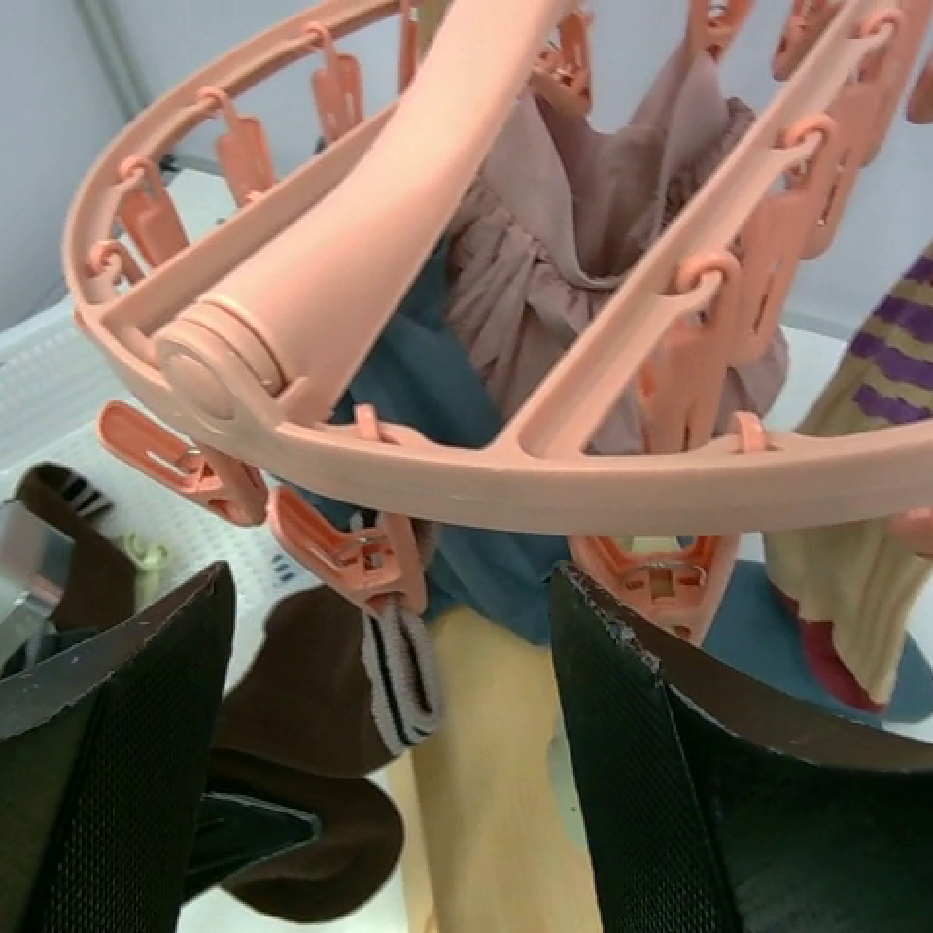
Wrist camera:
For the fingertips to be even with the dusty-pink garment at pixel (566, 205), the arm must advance 0.30 m.
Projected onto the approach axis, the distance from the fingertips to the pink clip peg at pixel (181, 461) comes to 0.05 m.
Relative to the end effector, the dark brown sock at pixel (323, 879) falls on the left.
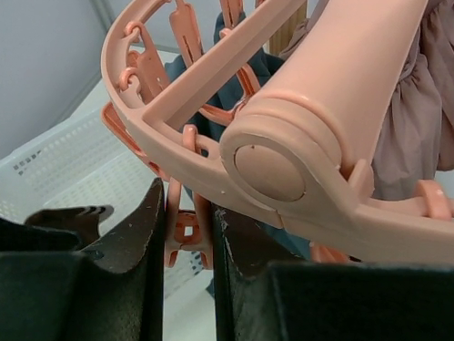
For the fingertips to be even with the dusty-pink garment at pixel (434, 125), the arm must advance 0.15 m.
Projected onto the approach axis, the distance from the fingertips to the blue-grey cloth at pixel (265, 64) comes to 0.18 m.
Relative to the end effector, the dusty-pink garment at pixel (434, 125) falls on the right.
